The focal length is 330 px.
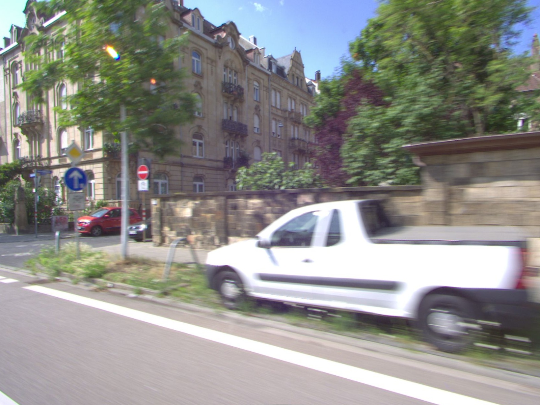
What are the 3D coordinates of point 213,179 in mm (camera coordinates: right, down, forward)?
(-5340, -2154, 31873)

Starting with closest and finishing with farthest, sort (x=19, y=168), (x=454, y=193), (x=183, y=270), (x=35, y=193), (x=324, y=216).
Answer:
(x=324, y=216)
(x=454, y=193)
(x=183, y=270)
(x=35, y=193)
(x=19, y=168)

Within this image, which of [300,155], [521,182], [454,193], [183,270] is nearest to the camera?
[521,182]

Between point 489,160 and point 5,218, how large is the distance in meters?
25.4

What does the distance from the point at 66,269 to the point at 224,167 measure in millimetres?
25503

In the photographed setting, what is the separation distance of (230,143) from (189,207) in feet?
76.4

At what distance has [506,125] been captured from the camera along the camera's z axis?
1682 centimetres

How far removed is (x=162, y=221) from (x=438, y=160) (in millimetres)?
9212

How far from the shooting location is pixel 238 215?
10.1 m

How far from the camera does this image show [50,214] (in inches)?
825

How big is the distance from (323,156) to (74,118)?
9.31 meters

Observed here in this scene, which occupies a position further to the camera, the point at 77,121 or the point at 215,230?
the point at 215,230

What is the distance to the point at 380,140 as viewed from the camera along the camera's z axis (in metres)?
10.3

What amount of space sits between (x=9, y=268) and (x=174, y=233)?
4.53 metres

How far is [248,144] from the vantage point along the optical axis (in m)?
36.4

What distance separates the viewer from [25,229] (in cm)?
1937

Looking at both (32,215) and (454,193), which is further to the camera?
(32,215)

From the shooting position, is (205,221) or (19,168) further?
(19,168)

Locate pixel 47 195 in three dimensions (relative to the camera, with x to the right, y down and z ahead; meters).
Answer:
(-13.50, -0.41, 20.64)

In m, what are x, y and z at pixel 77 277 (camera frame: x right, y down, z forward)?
(-4.07, 1.54, 7.14)

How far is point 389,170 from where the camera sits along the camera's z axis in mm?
9575

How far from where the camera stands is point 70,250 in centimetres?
978

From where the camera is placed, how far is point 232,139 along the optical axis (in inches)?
1337
